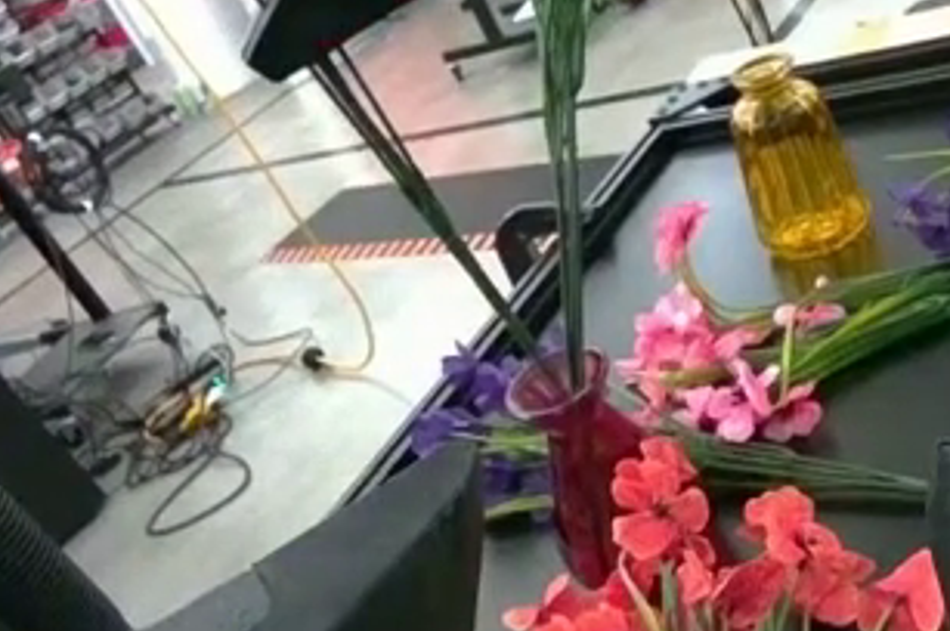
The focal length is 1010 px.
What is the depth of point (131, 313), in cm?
329.1
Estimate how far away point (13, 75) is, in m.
2.91
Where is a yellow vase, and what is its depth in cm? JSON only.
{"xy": [799, 156], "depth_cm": 55.2}
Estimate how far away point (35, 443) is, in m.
2.50
